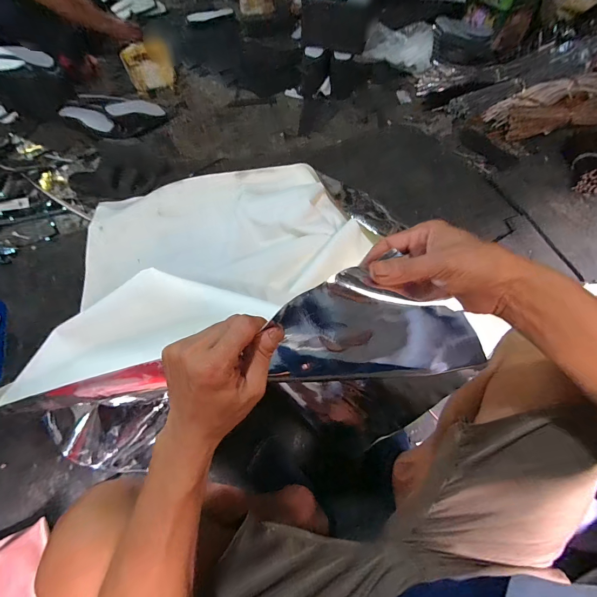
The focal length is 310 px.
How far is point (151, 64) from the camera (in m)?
1.295
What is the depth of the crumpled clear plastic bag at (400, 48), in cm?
138.3
